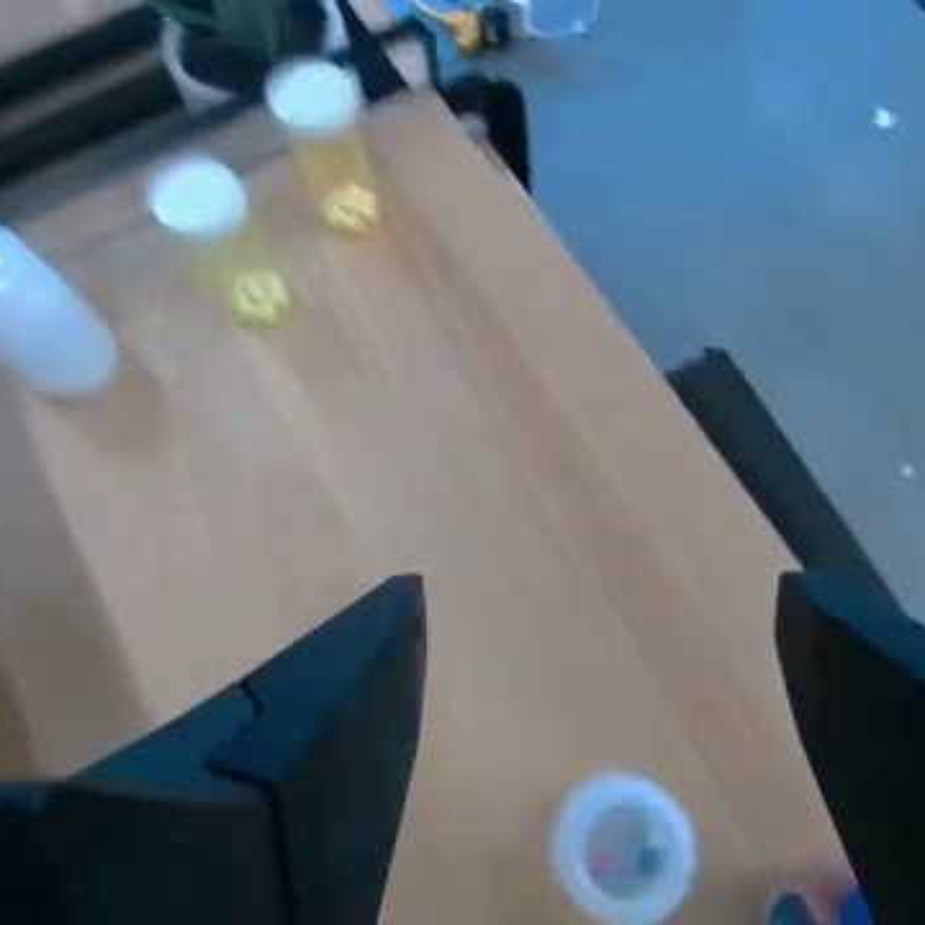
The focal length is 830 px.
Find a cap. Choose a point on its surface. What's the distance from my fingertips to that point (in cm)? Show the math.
Where the fingertips would meet: at (616, 605), depth ≈ 10.9 cm
Cap: at (196, 191), depth ≈ 24.8 cm
Forward = object depth - fingertip depth = 24.8 - 10.9 = 13.9 cm
Right of the fingertips ≈ -11.2 cm
Down from the fingertips ≈ -10.0 cm
Straight-line distance = √(forward² + right² + down²) = √(13.9² + (-11.2)² + (-10.0)²) = 20.5 cm
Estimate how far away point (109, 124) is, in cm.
51.2
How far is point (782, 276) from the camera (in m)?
1.483
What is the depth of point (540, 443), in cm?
28.6
